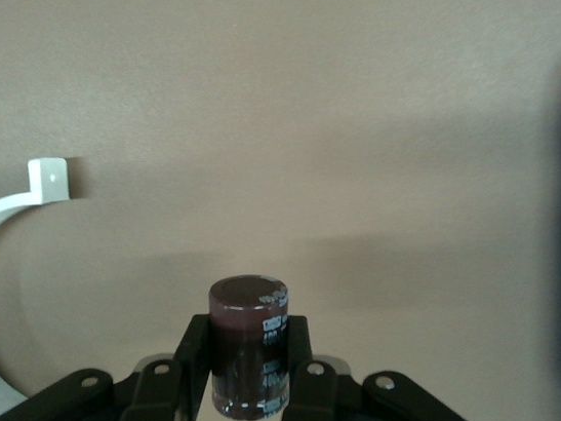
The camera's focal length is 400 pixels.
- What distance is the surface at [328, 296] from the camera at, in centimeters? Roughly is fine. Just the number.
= 25
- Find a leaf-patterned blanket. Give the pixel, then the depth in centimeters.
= not in the image
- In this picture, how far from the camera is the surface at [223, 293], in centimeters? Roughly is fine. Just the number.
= 15
